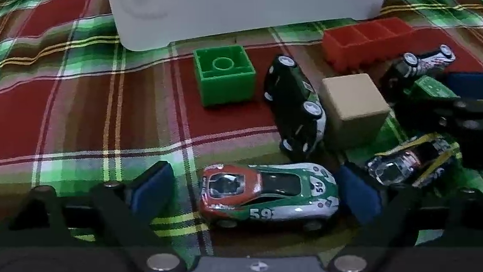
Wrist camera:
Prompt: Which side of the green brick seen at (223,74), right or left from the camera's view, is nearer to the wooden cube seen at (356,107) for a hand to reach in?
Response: right

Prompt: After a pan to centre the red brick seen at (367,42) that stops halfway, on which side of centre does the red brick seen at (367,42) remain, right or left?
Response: right

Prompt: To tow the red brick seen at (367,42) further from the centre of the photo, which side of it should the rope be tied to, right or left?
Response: right

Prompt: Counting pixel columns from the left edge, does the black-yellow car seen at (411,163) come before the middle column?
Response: no

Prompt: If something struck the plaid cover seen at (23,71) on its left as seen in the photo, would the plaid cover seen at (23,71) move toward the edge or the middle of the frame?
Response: the middle

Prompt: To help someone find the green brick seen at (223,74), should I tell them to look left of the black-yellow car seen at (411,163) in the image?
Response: yes

